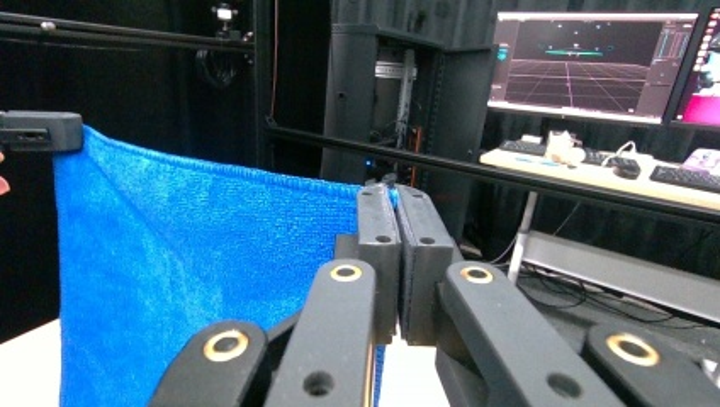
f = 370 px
> Find the distance between the surface at 275,107 and the camera. Report lengths in cm.
approximately 155.4 cm
> Would the surface at 323,194 be farther from the viewpoint than the surface at 124,138? Answer yes or no.
no
> The surface at 635,114 vs the surface at 391,216, which is nearer the lens?
the surface at 391,216
> Taking depth into account, what's the distance between the surface at 697,22 and the surface at 635,114? Report lengths in cm.
approximately 29.6 cm
> Guess how far the surface at 603,180 is from the lens. Report lengths in cm.
approximately 101.9 cm
> what's the real distance the surface at 603,180 to the surface at 275,107
Report lengths in cm.
approximately 121.0 cm
